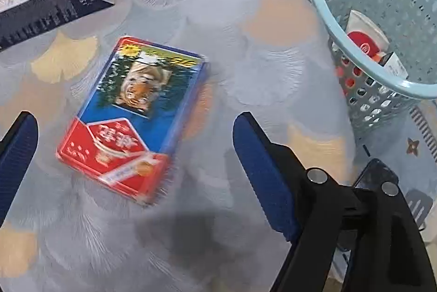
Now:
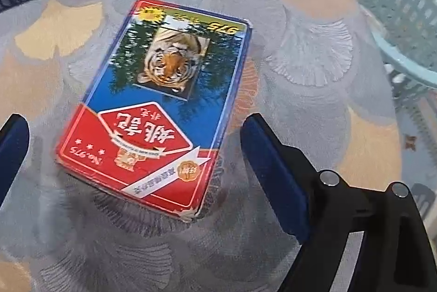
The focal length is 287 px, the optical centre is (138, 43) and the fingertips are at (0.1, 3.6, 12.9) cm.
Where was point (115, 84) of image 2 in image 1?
[100, 104]
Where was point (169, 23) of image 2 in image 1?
[143, 58]
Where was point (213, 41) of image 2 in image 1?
[174, 73]
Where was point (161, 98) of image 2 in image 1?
[130, 116]
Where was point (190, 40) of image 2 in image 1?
[156, 72]
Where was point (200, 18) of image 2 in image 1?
[166, 54]
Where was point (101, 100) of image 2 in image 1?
[89, 115]
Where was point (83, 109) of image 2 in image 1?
[77, 121]
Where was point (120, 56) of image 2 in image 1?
[105, 83]
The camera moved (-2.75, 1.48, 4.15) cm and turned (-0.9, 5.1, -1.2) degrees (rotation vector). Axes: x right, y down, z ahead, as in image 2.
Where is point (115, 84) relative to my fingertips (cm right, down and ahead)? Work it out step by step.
Match in image 1: (100, 104)
Lens distortion: small
With the camera's turn undone = (100, 104) rotated by (0.9, -5.1, 1.2) degrees = (73, 99)
Shift in x = 73 − 115 = -42 px
Pixels from centre = 73 − 138 = -65 px
Depth = (focal length × move right − pixels from centre × move ahead) ÷ shift = (287 × (-2.75) − (-65) × 4.15) ÷ (-42) = (-789.25 − (-269.75)) ÷ (-42) = -519.5 ÷ (-42) = 12.4 cm
Right of the camera = (x − centre x) × depth ÷ focal length = (115 − 138) × 12.4 ÷ 287 = -1.0 cm
Down from the camera = (y − centre y) × depth ÷ focal length = (84 − 43) × 12.4 ÷ 287 = 1.8 cm
Offset = (right, down, depth) − fingertips = (-1.0, 1.8, 12.4) − (0.1, 3.6, 12.9) = (-1.1, -1.8, -0.5) cm
Is that point where the fingertips would close? no
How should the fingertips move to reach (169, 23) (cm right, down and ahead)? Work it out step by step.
Match in image 1: (143, 58)
Lens distortion: small
With the camera's turn undone = (143, 58) rotated by (0.9, -5.1, 1.2) degrees = (117, 53)
Shift in x = 117 − 169 = -52 px
Pixels from centre = 117 − 138 = -21 px
Depth = (focal length × move right − pixels from centre × move ahead) ÷ shift = (287 × (-2.75) − (-21) × 4.15) ÷ (-52) = (-789.25 − (-87.15)) ÷ (-52) = -702.1 ÷ (-52) = 13.5 cm
Right of the camera = (x − centre x) × depth ÷ focal length = (169 − 138) × 13.5 ÷ 287 = 1.5 cm
Down from the camera = (y − centre y) × depth ÷ focal length = (23 − 43) × 13.5 ÷ 287 = -0.9 cm
Offset = (right, down, depth) − fingertips = (1.5, -0.9, 13.5) − (0.1, 3.6, 12.9) = (1.4, -4.5, 0.6) cm
Is that point where the fingertips would close? no
